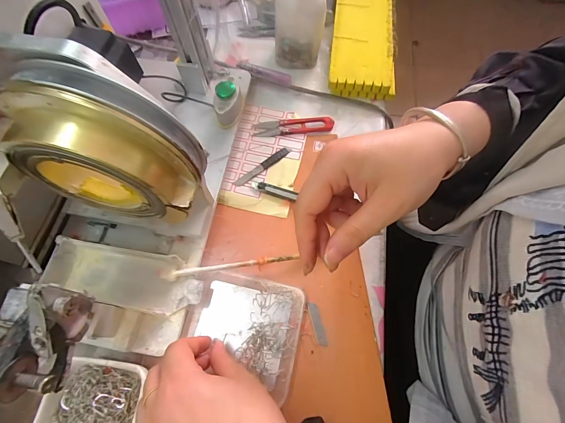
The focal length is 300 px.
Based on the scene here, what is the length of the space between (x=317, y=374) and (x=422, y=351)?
0.145 meters

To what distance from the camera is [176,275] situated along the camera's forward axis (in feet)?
0.936

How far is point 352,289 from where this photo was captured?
0.305m

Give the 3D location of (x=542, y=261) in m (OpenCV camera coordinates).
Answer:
(0.150, 0.029, 0.175)

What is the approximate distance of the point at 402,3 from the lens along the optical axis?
1.501 meters

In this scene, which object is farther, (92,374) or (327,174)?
(92,374)

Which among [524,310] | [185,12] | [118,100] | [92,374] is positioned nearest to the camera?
[118,100]

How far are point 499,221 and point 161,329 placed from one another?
0.942 ft

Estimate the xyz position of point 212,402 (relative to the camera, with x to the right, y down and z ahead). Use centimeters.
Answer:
(-4.2, 11.6, 18.2)

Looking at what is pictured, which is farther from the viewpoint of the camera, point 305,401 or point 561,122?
point 305,401

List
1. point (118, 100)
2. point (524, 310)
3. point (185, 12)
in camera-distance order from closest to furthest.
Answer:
1. point (118, 100)
2. point (524, 310)
3. point (185, 12)

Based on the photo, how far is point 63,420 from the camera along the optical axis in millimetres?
248

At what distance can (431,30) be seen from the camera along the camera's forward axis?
165.3 centimetres

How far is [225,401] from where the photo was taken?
0.611 ft

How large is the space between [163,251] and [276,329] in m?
0.135

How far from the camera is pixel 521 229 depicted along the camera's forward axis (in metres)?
0.191

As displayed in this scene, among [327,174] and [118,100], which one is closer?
[118,100]

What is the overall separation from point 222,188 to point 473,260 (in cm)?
25.3

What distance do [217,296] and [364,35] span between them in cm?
39.1

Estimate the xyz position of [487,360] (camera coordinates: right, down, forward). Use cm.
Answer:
(13.2, 9.7, 19.5)

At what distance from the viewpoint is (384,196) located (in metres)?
0.198

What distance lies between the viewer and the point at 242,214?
0.340 meters

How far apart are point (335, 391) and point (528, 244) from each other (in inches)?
7.62
